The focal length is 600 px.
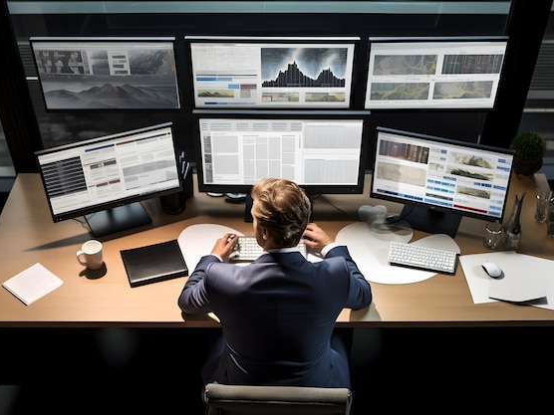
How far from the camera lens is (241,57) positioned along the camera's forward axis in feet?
8.98

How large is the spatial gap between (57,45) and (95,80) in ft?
0.73

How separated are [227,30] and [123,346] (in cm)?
297

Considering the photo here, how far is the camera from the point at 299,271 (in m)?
1.81

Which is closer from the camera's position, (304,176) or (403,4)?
(304,176)

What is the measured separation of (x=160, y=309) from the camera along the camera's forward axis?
223cm

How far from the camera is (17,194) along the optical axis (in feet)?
9.35

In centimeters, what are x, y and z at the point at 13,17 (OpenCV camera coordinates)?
(-152, -110, 346)

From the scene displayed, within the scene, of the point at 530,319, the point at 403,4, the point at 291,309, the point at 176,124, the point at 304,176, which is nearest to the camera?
the point at 291,309

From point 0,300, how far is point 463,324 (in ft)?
5.70

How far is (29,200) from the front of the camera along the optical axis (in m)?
2.81

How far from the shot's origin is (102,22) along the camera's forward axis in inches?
214

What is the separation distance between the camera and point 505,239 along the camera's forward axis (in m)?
2.57

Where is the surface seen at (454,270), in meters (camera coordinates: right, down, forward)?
(0.72, 0.25, 2.42)

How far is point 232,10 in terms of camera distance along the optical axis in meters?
4.90

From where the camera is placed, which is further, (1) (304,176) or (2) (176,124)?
(2) (176,124)

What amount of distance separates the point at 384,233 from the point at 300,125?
60cm

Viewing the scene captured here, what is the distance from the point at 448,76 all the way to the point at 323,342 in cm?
156

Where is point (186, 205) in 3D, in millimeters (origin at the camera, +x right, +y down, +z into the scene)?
(-420, -9, 2796)

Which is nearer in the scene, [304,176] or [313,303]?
[313,303]

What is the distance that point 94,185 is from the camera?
8.25 ft

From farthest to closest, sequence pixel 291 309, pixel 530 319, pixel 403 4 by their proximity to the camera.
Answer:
pixel 403 4 → pixel 530 319 → pixel 291 309

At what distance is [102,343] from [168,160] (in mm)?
999
